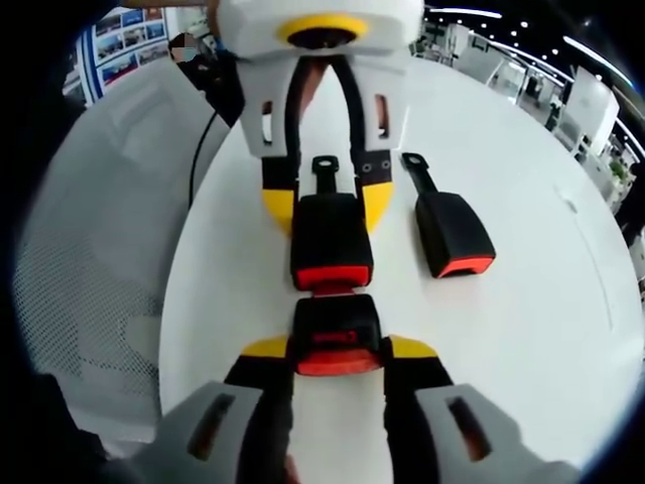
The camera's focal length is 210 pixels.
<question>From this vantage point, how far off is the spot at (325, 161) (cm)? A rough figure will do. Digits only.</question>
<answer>22</answer>
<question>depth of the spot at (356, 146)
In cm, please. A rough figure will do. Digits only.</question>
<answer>12</answer>
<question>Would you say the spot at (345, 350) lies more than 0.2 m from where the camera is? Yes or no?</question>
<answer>No</answer>
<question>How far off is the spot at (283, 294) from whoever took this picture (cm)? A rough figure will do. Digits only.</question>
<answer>14</answer>
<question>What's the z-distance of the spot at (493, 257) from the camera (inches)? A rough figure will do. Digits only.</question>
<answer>5</answer>
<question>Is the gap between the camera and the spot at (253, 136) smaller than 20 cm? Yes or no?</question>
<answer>Yes</answer>
